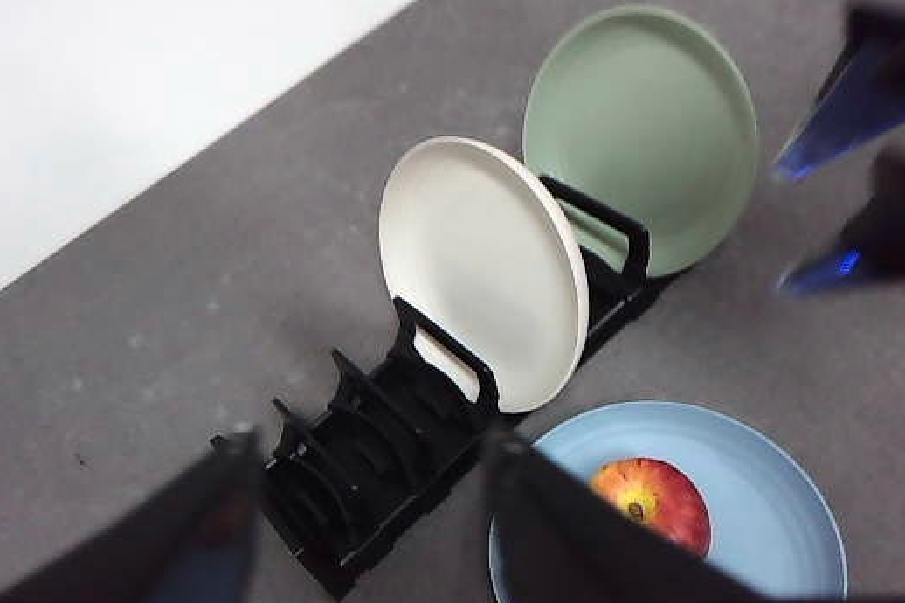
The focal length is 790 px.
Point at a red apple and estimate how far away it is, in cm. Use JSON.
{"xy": [649, 490], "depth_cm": 44.9}
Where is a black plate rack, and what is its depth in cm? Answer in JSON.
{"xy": [353, 472], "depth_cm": 56.9}
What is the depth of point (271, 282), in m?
0.74
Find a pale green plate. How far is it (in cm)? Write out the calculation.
Position in the image: (642, 121)
Endpoints: (556, 46), (741, 208)
Span in pixels = sqrt((741 - 556)**2 + (208 - 46)**2) = 246 px
Physical span ~ 18.2 cm
Depth = focal length * physical span / span in pixels = 790 * 18.2 / 246 = 58.4 cm
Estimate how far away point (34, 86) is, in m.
0.76
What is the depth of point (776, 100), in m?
0.68
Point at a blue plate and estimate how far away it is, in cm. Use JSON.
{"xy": [776, 537], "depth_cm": 47.0}
